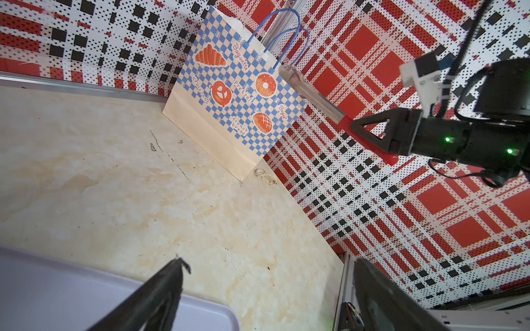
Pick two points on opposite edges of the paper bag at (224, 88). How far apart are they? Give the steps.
Physical size ≈ 27.3 cm
Endpoints: (188, 56), (280, 137)
Size in the image = sqrt((280 - 188)^2 + (137 - 56)^2) = 123 px
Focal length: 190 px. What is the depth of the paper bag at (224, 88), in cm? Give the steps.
Distance = focal length * physical size / size in the image = 190 * 27.3 / 123 = 42.2 cm
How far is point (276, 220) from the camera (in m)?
0.541
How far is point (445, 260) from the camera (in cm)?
56.7
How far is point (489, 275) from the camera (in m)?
0.525
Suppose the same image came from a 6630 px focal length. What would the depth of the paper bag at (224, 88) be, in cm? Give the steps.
Distance = focal length * physical size / size in the image = 6630 * 27.3 / 123 = 1471.5 cm
